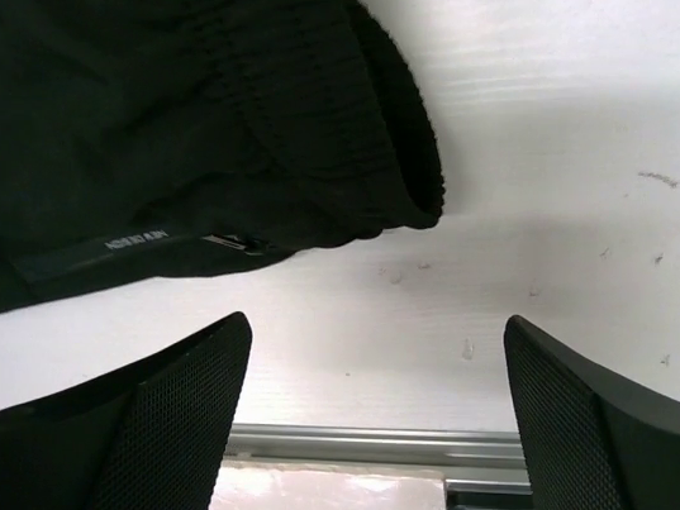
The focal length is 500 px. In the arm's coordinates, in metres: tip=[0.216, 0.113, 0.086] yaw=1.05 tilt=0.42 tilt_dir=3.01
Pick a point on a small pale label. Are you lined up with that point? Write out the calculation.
Small pale label: at (131, 241)
Where the gripper would land: (415, 221)
Error right in the image ≈ -0.129 m
Error up in the image ≈ -0.012 m
Image right, in the arm's axes = (cos(yaw), sin(yaw)) = (cos(1.05), sin(1.05)) = (0.498, 0.867)
Image up, in the arm's axes = (-sin(yaw), cos(yaw)) = (-0.867, 0.498)
Move = error right × image right + error up × image up = -0.129 × (0.498, 0.867) + (-0.012) × (-0.867, 0.498) = (-0.054, -0.118) m
New position = tip + move = (0.216, 0.113) + (-0.054, -0.118) = (0.162, -0.005) m
Length of the move = √((-0.054)² + (-0.118)²) = 0.130 m
Lined up (within 0.02 m)? 0.130 ≥ 0.02, so no
